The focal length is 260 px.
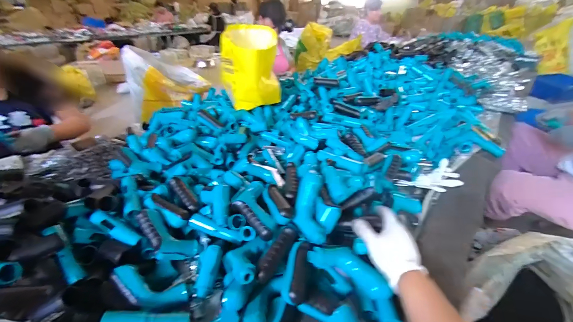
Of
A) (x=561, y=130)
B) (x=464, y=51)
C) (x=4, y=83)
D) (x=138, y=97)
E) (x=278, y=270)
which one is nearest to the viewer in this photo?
(x=278, y=270)

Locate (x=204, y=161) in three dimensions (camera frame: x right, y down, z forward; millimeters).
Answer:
(-246, 2, 776)

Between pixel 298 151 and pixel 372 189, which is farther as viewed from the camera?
pixel 298 151

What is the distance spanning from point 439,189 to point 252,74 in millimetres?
705

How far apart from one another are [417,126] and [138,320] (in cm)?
102.3

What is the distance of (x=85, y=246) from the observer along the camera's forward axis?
1.611 feet

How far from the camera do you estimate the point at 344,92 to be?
110.4cm

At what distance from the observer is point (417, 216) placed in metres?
0.624

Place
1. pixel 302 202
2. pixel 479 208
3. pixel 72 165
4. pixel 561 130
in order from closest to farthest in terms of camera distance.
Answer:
1. pixel 302 202
2. pixel 479 208
3. pixel 72 165
4. pixel 561 130

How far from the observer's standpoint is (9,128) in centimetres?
99.5

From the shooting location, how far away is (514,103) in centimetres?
131.5

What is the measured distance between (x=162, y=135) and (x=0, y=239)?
57.9 centimetres

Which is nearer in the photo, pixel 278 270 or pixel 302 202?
pixel 278 270

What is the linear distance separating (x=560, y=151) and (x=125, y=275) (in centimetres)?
166.0

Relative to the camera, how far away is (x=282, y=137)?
0.932 m

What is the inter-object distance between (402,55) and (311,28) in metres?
1.279

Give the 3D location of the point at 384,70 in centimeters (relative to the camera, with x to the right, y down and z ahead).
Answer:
(51.7, -47.7, 135.5)

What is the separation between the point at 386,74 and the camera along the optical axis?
4.294 feet

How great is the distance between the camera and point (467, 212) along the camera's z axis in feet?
2.128

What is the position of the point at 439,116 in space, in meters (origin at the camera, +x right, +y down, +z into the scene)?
(0.603, -0.175, 1.013)

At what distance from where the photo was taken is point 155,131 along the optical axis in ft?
3.095

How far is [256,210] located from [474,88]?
154.5cm

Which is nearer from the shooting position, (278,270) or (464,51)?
(278,270)
